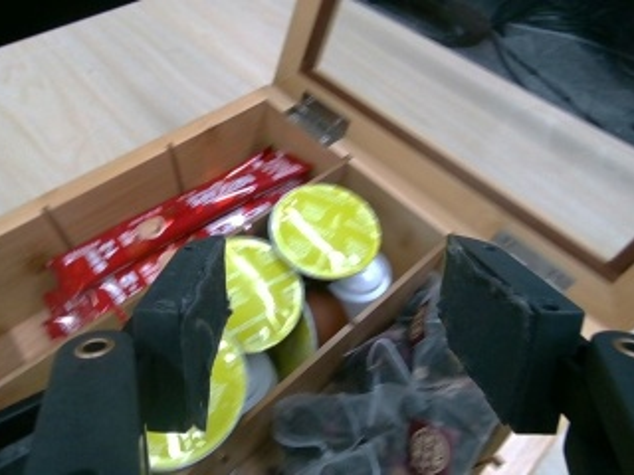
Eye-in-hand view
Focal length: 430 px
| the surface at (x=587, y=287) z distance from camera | 0.190 metres. |
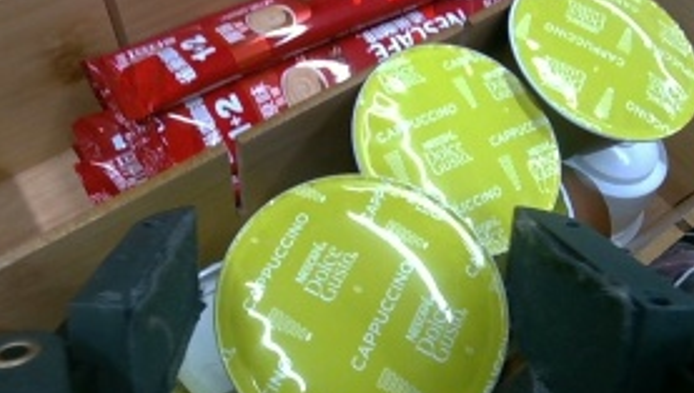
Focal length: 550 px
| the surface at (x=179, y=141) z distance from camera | 0.145 metres. |
